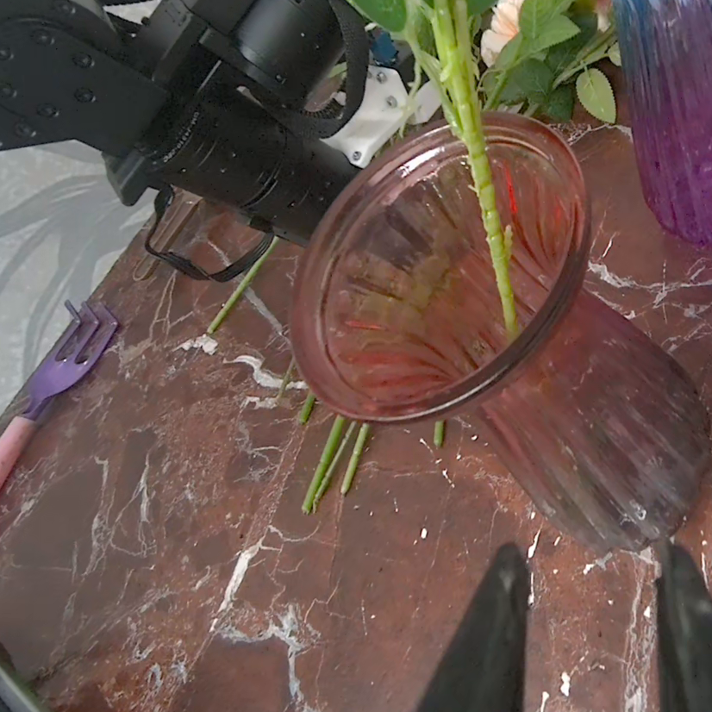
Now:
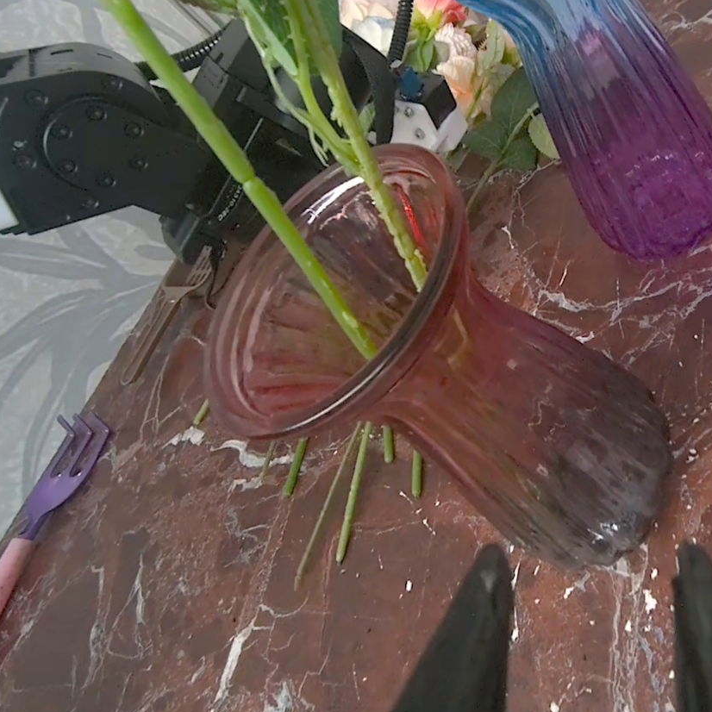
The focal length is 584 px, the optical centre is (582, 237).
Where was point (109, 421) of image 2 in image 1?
[117, 313]
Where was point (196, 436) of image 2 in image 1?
[209, 345]
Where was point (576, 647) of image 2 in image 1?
[591, 623]
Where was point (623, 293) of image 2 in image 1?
[670, 277]
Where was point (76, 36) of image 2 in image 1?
out of view
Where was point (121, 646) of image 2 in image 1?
[124, 542]
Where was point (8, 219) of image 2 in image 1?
moved
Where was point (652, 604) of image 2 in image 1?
hidden
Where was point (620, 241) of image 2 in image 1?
[676, 225]
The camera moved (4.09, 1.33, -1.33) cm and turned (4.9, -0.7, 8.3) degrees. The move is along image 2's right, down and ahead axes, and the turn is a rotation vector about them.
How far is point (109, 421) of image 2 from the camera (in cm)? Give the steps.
In image 1: (117, 313)
Lens distortion: small, but non-square pixels can throw off triangulation
Depth ≈ 60.1 cm
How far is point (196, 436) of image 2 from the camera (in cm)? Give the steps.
In image 1: (209, 345)
Lens distortion: small, but non-square pixels can throw off triangulation
Depth ≈ 52.7 cm
